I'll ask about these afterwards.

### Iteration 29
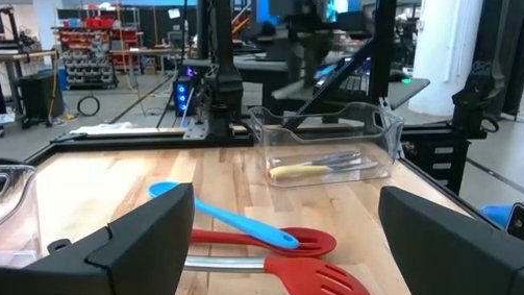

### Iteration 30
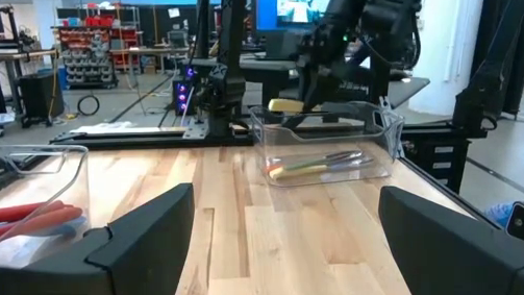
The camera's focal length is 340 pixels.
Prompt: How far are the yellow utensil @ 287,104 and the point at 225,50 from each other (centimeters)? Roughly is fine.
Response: 20 centimeters

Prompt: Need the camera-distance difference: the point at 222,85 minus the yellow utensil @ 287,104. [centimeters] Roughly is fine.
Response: 11 centimeters

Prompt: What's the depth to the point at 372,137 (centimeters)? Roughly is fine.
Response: 58 centimeters

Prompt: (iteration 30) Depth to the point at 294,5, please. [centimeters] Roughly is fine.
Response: 96 centimeters

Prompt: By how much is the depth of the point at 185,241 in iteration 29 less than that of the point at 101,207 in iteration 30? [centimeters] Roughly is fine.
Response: 40 centimeters

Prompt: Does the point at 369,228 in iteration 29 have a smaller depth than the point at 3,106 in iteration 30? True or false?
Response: true

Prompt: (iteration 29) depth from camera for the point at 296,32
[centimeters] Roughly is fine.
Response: 48 centimeters

